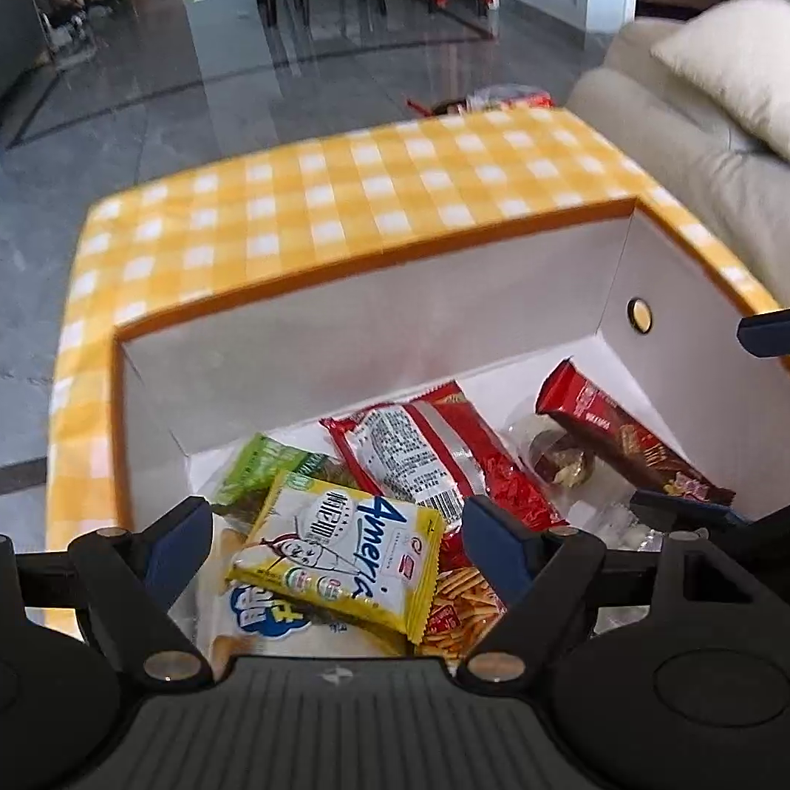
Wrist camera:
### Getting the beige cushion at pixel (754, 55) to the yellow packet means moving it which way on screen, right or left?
left

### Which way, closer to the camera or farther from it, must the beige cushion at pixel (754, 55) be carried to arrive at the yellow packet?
closer

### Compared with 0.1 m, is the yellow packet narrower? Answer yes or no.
yes

